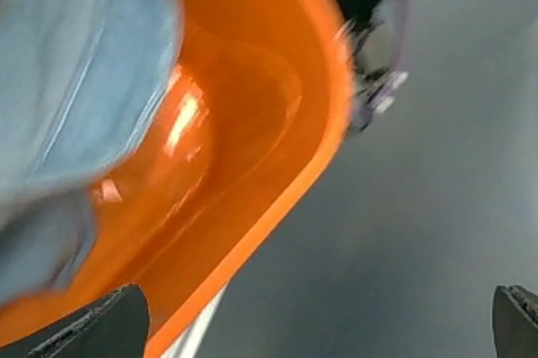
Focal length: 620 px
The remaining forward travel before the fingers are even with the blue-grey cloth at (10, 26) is 7.5 inches.
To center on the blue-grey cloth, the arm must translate left.
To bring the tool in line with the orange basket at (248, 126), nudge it left.
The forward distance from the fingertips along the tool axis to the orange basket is 8.8 inches.
